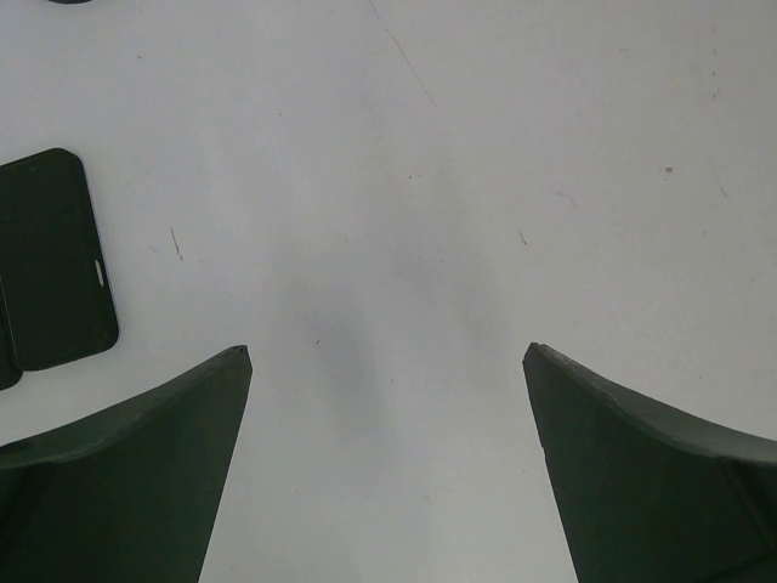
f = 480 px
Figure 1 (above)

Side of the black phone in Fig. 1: left.
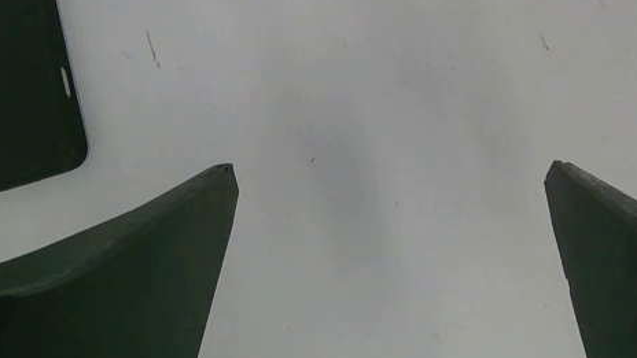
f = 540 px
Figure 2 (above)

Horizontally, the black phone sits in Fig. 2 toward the left.
